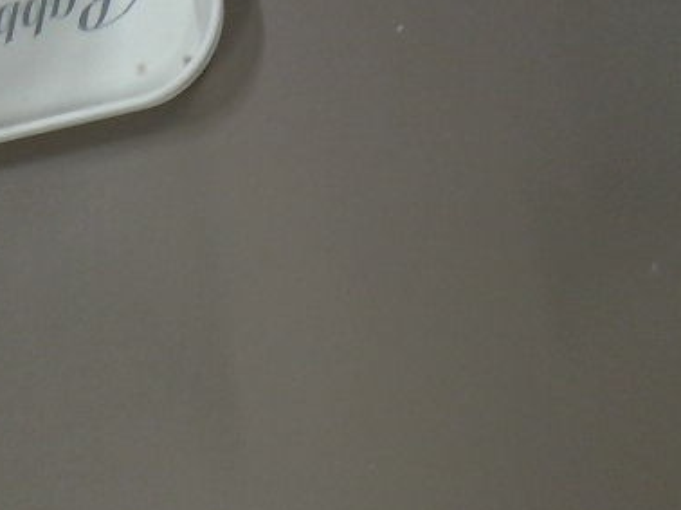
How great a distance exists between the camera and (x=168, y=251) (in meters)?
0.287

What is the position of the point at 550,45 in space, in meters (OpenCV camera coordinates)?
(0.067, -0.066, 0.274)

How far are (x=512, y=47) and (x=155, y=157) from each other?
0.125 meters

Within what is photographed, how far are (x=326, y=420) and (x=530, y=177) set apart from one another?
0.102 metres

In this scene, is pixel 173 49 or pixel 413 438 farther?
pixel 173 49

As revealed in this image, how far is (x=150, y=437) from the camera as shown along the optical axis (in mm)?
282

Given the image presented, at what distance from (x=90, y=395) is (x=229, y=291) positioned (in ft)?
0.201

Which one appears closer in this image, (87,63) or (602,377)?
(602,377)

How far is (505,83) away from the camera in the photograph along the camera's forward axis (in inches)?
10.82

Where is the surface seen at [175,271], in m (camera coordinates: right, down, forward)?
(-0.056, 0.006, 0.286)

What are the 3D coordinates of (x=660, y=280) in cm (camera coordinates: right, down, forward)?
(9.9, 0.8, 26.1)

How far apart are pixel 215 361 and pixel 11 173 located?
0.332ft

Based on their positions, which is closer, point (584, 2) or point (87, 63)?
point (584, 2)

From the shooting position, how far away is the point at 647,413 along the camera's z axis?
0.845 feet

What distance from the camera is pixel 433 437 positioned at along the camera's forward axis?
0.876 ft

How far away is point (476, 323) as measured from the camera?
269 mm

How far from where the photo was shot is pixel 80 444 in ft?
0.937

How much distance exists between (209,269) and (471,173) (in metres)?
0.092

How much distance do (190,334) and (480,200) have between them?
106 millimetres

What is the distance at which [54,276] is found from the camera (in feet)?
0.961

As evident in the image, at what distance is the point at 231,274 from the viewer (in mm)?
283
